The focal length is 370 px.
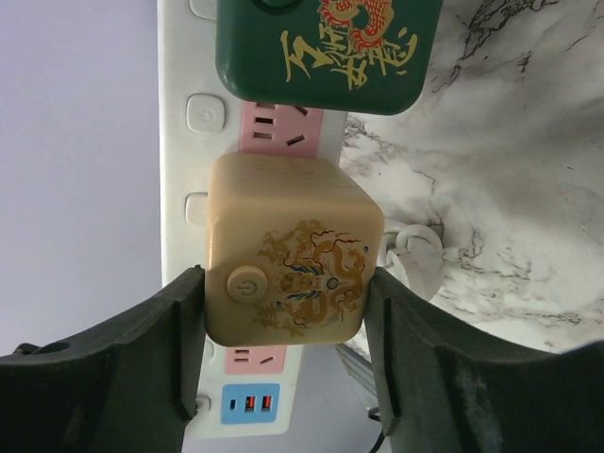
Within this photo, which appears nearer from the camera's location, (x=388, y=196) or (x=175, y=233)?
(x=175, y=233)

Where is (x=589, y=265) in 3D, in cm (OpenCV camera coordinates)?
(11.6, 1.5, 14.9)

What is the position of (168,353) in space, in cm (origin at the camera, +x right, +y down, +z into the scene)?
(-2.6, 2.4, 7.0)

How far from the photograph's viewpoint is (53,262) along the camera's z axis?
556mm

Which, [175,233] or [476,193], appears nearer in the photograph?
[175,233]

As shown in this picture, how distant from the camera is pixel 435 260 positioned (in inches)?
7.82

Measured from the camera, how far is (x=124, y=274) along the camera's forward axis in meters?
0.584

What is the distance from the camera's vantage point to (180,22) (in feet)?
0.404

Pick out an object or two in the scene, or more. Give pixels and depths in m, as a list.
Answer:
- gold dragon (293, 249): 0.113 m
- dark green cube plug (326, 52): 0.101 m
- pink outlets (284, 132): 0.145 m

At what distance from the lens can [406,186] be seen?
235 millimetres

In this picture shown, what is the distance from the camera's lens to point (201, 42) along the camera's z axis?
12.9 cm

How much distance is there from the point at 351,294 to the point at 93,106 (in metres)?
0.610

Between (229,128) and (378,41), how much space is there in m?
0.068

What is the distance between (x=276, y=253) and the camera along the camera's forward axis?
4.45 inches

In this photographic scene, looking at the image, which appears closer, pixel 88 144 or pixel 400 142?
pixel 400 142

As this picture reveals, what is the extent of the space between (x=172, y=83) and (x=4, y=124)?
56.9cm

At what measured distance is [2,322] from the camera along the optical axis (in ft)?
1.767

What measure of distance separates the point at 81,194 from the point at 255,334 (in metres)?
0.559
